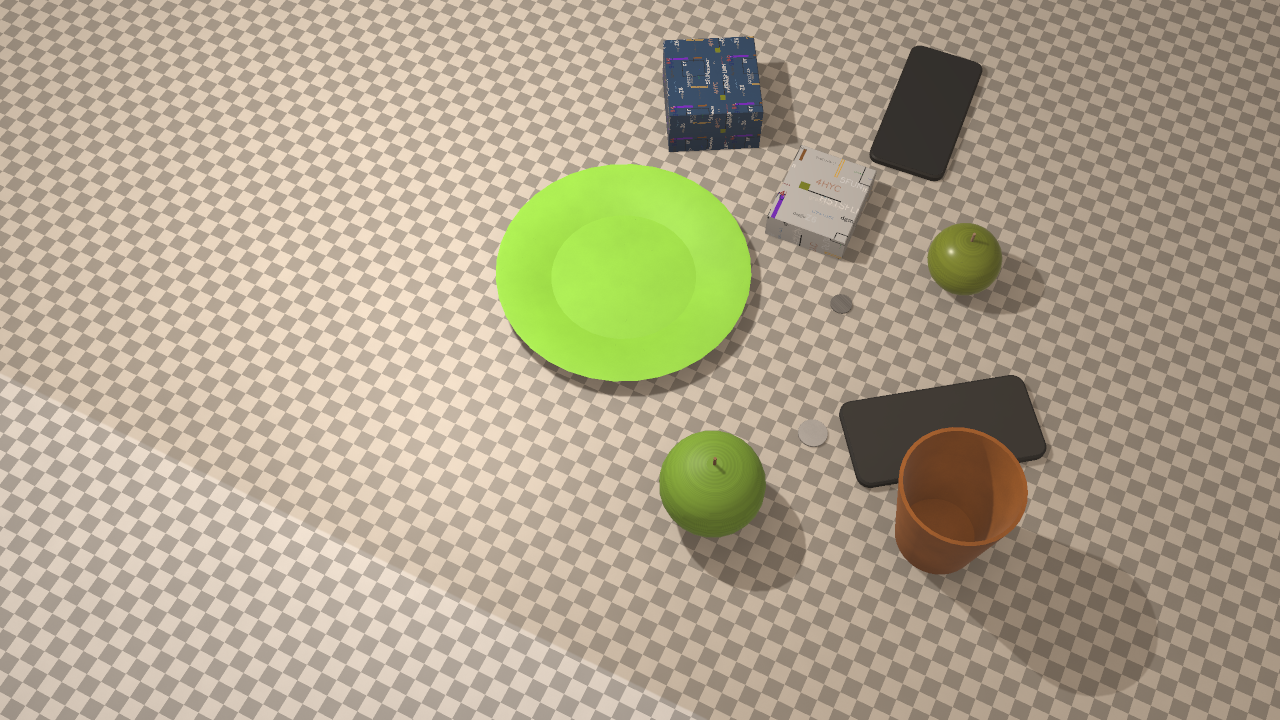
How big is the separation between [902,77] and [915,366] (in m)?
0.30

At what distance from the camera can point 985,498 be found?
1.02 meters

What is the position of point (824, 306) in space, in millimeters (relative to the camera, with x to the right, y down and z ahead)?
(158, -46, 1144)

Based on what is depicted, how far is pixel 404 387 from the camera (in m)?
1.11

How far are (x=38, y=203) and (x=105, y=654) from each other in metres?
0.43

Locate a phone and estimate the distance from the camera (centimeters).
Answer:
[926, 113], 123.1 centimeters

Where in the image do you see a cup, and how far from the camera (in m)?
(956, 498), 1.047 m

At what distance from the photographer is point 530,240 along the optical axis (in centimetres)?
116.2

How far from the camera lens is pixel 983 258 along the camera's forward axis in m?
1.10

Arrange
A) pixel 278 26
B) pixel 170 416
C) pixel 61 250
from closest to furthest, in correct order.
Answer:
pixel 170 416
pixel 61 250
pixel 278 26

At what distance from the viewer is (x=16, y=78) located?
126.4 cm

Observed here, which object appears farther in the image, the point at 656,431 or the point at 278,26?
the point at 278,26

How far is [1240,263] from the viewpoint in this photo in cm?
116.3

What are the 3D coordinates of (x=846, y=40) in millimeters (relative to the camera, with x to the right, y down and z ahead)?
(198, -307, 1283)

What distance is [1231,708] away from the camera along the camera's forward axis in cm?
98.2

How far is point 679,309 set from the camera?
1138mm

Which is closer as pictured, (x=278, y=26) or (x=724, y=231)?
(x=724, y=231)

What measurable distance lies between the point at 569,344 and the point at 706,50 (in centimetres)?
30.7

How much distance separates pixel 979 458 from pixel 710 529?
0.680ft
